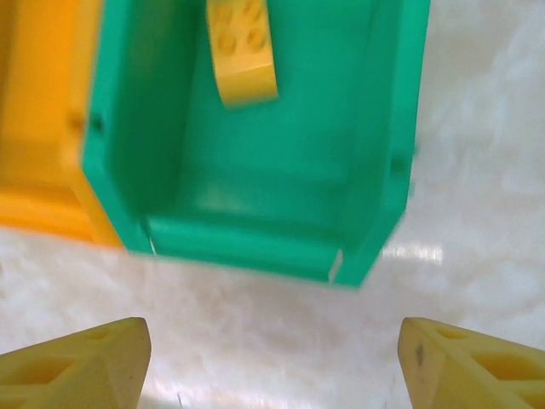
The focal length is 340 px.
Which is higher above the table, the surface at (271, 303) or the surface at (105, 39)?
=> The surface at (105, 39).
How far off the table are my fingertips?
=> 0.107 metres.
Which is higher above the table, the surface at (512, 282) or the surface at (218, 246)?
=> The surface at (218, 246).
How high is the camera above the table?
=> 0.199 metres.
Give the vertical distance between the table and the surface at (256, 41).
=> 0.024 metres.
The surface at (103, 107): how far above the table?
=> 0.081 metres.
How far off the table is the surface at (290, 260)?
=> 0.039 metres.
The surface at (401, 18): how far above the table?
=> 0.077 metres.
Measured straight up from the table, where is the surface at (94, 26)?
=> 0.079 metres.
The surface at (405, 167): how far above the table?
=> 0.078 metres.
